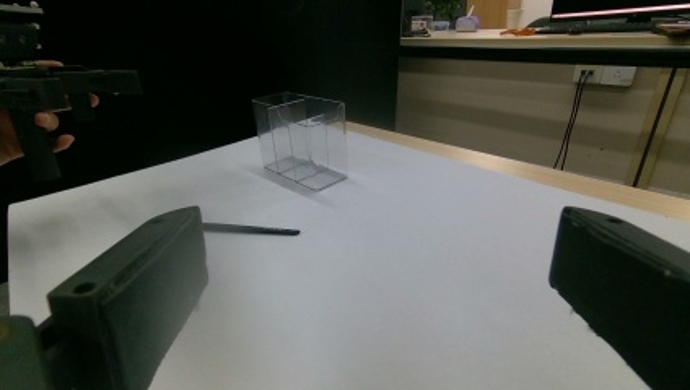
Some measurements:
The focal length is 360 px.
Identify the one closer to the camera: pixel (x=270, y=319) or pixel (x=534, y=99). Pixel (x=270, y=319), it seems.
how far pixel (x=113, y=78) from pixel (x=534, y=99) Estimated: 1398 mm.
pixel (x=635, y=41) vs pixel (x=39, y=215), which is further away Looks like pixel (x=635, y=41).
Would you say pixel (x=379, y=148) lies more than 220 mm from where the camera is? Yes.
